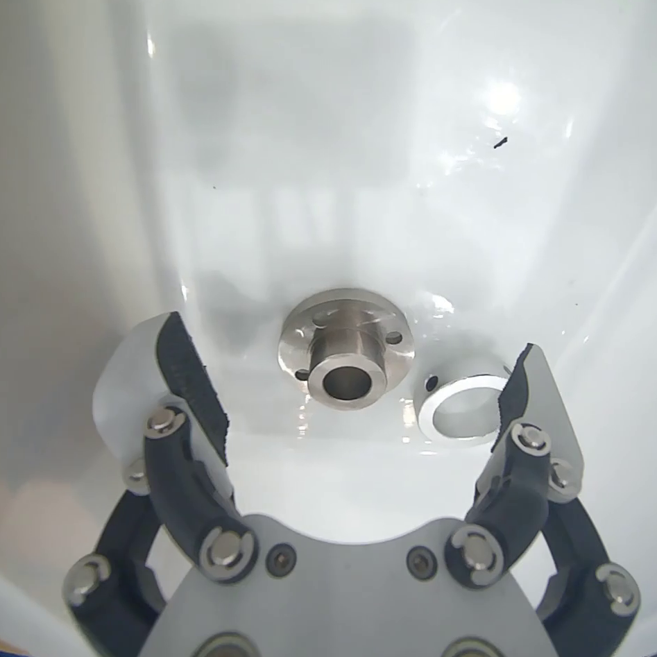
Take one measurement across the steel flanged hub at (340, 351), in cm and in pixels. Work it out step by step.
Actual size: about 4.5 cm
Edge pixels: (307, 386), (390, 301)
Apparent size = sqrt((390 - 307)^2 + (386 - 301)^2) = 119 px
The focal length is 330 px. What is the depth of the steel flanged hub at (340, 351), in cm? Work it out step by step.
Depth = focal length * actual size / apparent size = 330 * 4.5 / 119 = 12.5 cm
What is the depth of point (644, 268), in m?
0.13
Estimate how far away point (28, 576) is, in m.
0.07
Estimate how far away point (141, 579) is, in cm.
6.6
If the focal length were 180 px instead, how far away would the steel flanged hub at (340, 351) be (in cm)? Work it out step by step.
Depth = focal length * actual size / apparent size = 180 * 4.5 / 119 = 6.8 cm
